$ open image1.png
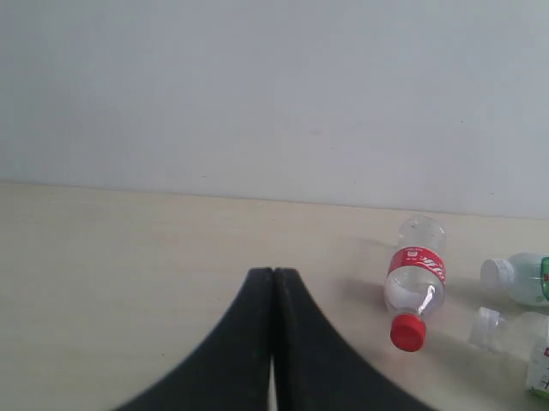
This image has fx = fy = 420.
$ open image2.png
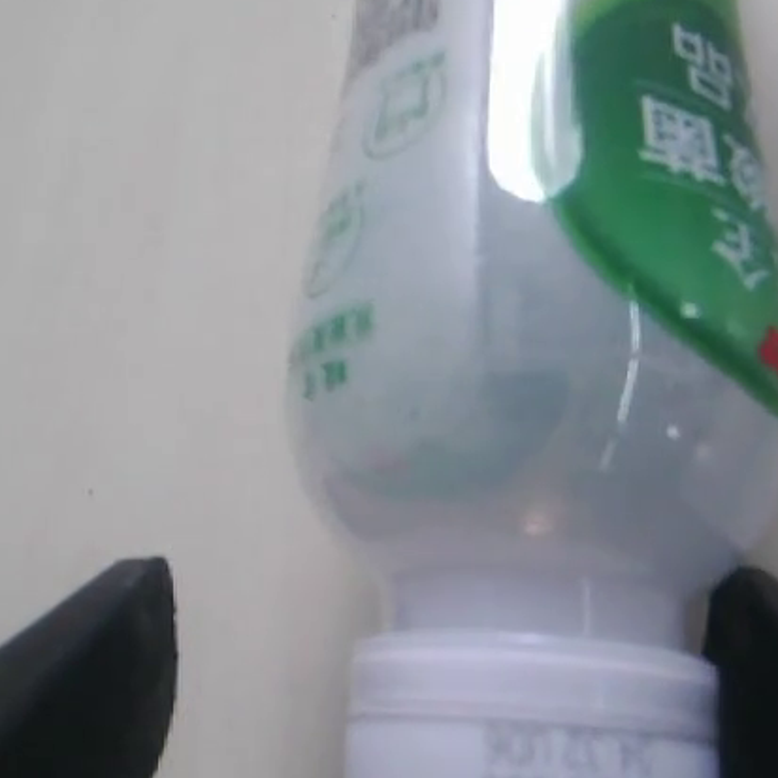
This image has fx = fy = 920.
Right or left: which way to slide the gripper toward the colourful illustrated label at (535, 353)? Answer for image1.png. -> right
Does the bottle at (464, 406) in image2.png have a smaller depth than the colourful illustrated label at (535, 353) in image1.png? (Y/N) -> Y
